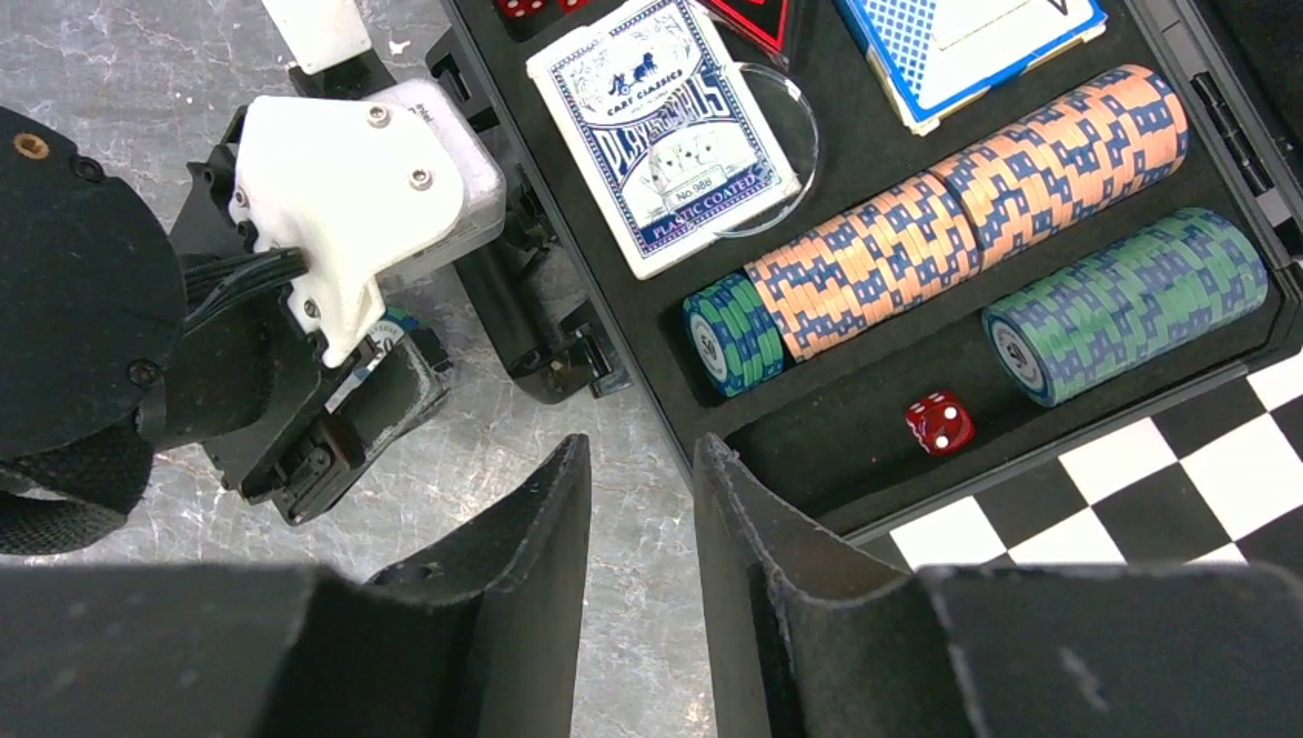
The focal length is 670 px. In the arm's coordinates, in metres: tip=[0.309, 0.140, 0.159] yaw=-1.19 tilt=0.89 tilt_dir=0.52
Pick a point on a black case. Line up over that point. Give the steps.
Black case: pixel (816, 431)
Going straight down, the gripper lands at: (689, 415)
Gap right in the picture ≈ 0.046 m
Gap up in the picture ≈ -0.008 m
Picture right, in the arm's axes = (cos(yaw), sin(yaw)) = (cos(-1.19), sin(-1.19)) = (0.372, -0.928)
Picture up, in the arm's axes = (-sin(yaw), cos(yaw)) = (0.928, 0.372)
Move = gap right × picture right + gap up × picture up = 0.046 × (0.372, -0.928) + (-0.008) × (0.928, 0.372) = (0.010, -0.046) m
Target = tip + move = (0.309, 0.140) + (0.010, -0.046) = (0.319, 0.094) m
Length of the move = √(0.010² + (-0.046)²) = 0.047 m
Lined up before the move (within 0.02 m)? 0.047 ≥ 0.02, so no
